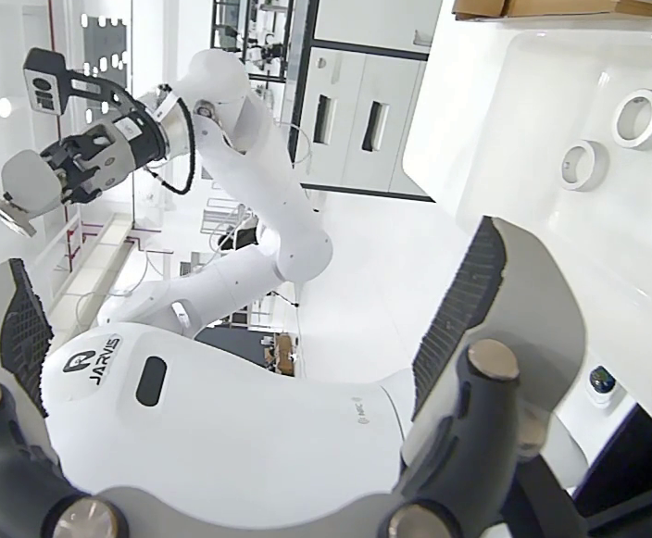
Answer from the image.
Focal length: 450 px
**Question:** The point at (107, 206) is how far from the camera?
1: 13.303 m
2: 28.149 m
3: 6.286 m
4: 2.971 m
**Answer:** 3

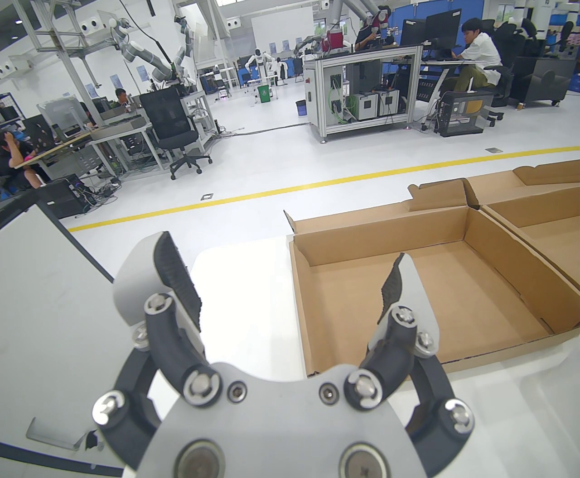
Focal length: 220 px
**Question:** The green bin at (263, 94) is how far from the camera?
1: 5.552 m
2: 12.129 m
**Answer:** 1

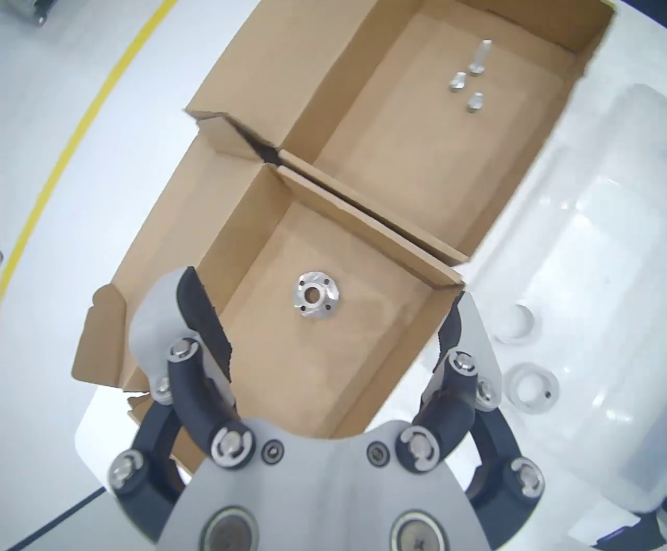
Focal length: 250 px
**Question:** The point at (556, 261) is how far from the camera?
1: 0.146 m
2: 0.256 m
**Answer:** 2

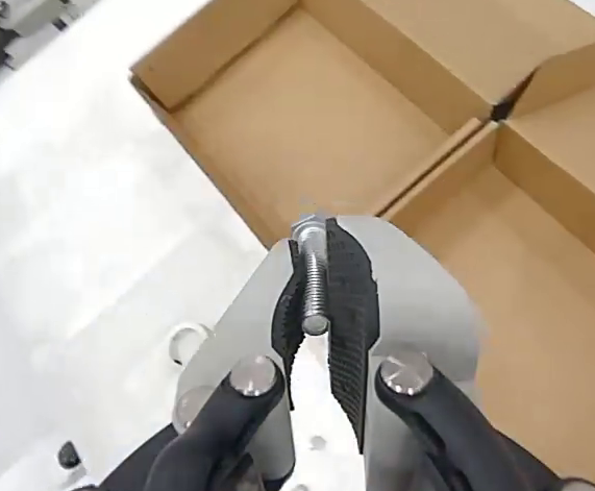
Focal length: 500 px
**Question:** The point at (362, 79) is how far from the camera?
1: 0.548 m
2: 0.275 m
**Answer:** 1

